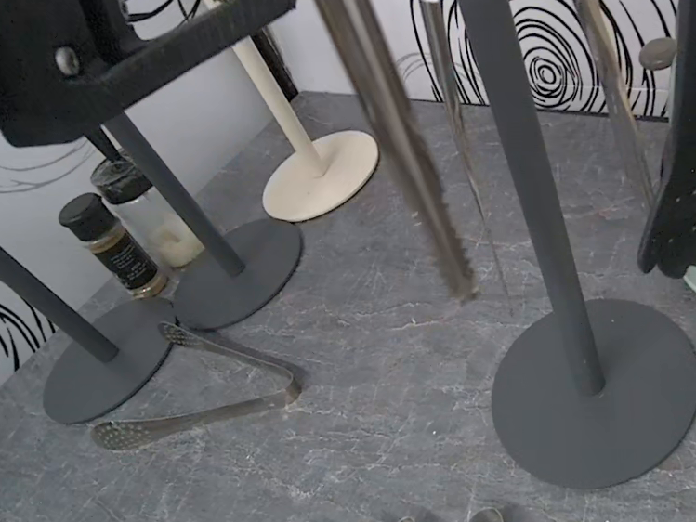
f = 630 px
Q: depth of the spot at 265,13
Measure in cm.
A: 20.4 cm.
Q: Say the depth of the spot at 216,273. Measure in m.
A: 0.689 m.
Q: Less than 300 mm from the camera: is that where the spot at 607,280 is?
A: Nope.
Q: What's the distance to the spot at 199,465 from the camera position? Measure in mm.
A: 519 mm.
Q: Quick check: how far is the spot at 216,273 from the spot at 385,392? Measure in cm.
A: 27.4 cm.
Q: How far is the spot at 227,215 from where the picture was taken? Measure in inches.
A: 30.2 in.
